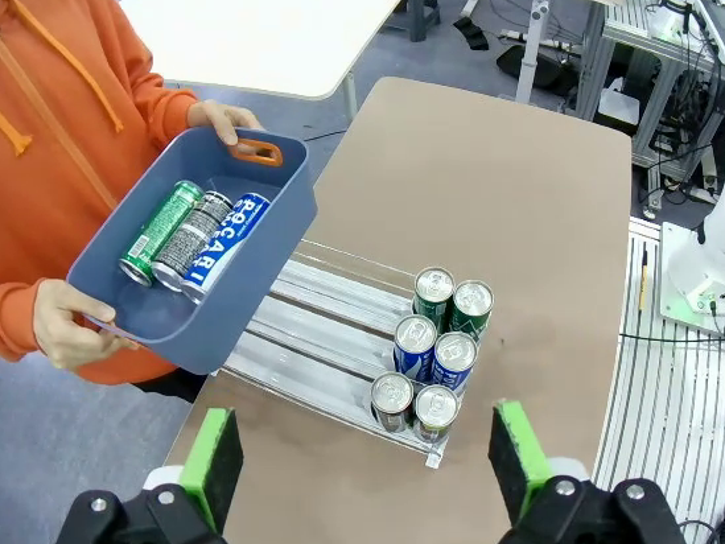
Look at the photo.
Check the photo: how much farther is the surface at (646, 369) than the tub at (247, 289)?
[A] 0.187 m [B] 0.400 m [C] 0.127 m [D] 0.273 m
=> D
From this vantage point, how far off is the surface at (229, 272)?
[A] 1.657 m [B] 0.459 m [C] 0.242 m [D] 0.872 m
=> B
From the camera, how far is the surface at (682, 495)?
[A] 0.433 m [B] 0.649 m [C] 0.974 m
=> B
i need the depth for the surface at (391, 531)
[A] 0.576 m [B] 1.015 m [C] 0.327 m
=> A
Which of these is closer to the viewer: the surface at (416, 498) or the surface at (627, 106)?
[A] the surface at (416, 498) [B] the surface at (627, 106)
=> A
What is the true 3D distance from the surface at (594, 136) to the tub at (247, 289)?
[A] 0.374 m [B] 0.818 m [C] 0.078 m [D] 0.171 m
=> B
